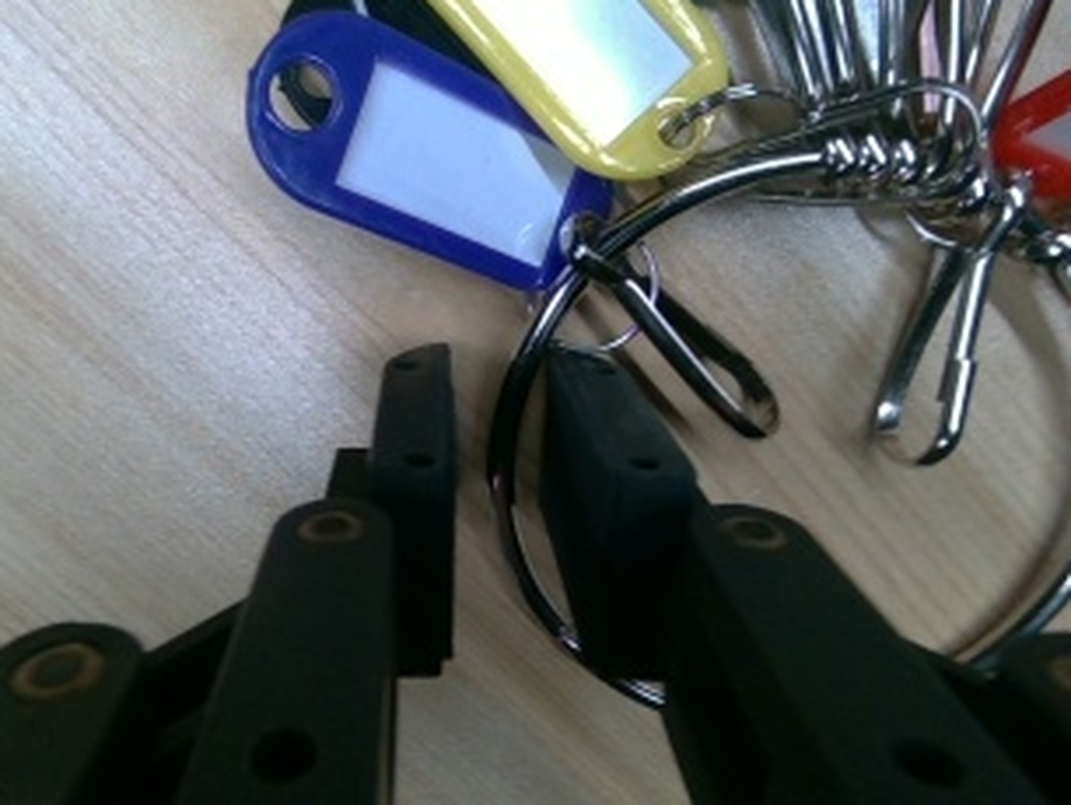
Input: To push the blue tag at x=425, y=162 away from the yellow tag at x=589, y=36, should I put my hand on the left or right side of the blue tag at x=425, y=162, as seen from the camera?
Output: Right
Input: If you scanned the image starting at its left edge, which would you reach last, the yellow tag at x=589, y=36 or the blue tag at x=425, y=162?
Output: The yellow tag
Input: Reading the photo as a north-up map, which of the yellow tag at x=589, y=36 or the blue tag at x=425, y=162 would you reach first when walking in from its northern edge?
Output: The yellow tag
